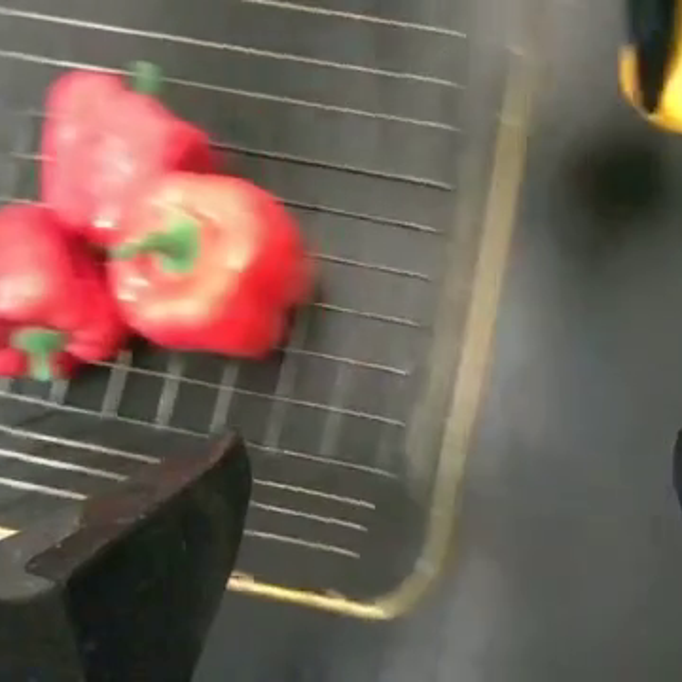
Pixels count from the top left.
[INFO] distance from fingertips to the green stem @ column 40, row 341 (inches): 10
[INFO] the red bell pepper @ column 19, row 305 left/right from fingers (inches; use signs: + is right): -7
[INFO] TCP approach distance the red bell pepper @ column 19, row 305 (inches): 6
